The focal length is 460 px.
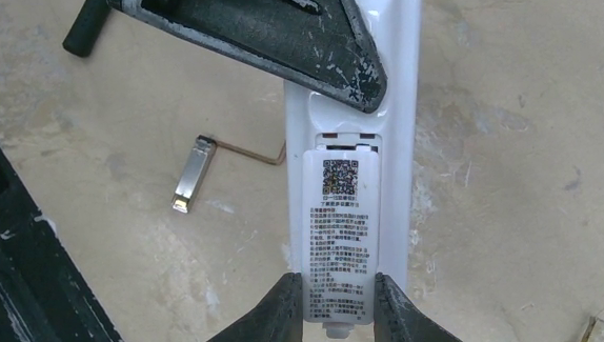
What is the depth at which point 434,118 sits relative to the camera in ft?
1.102

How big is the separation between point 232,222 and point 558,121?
0.252 metres

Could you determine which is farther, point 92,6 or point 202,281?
point 92,6

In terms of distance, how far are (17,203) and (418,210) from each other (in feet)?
1.038

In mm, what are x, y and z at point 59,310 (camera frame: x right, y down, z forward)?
(-185, 108, 360)

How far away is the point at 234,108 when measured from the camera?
366mm

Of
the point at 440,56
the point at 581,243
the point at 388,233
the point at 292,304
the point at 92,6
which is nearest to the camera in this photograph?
the point at 292,304

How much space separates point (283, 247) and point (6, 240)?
0.224 metres

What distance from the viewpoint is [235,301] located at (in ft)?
1.103

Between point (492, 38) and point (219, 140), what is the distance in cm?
22.2

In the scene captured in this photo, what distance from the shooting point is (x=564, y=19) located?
0.333 meters

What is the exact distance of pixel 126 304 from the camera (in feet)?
1.150

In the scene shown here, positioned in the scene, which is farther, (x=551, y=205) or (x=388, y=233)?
(x=551, y=205)

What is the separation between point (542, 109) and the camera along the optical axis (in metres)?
0.323

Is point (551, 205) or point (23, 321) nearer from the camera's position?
point (551, 205)

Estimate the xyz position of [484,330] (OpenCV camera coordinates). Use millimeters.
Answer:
(127, 111, 300)

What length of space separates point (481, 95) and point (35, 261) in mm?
366

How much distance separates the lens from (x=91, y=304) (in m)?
0.356

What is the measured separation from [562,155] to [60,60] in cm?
40.2

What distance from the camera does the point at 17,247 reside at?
0.377 m

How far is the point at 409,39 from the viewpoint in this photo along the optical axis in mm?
157

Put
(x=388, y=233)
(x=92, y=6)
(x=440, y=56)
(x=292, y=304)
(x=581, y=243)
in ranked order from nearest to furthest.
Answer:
(x=292, y=304) < (x=388, y=233) < (x=581, y=243) < (x=440, y=56) < (x=92, y=6)

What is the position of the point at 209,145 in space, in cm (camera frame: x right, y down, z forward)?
(-6.8, -1.8, 35.2)
